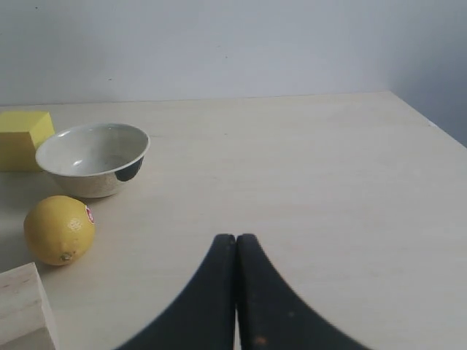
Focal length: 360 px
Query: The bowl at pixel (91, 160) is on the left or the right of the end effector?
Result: Left
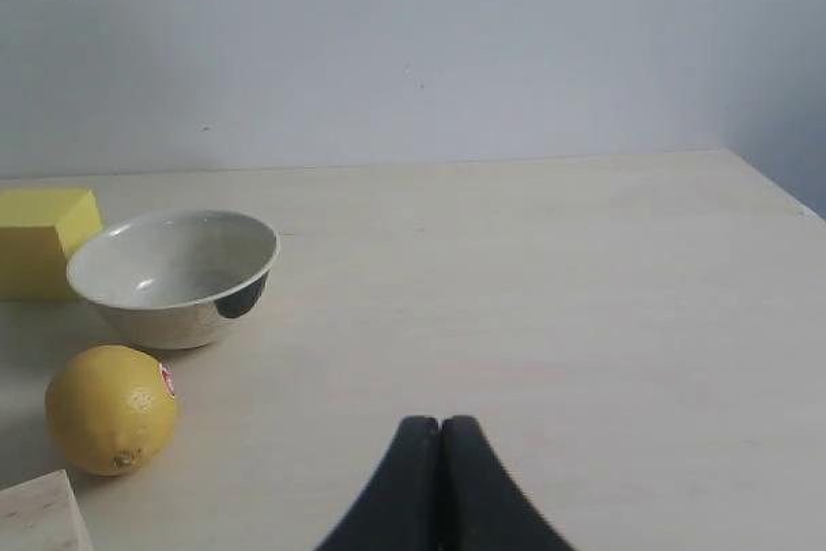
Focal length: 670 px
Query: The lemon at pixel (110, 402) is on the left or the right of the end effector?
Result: Left
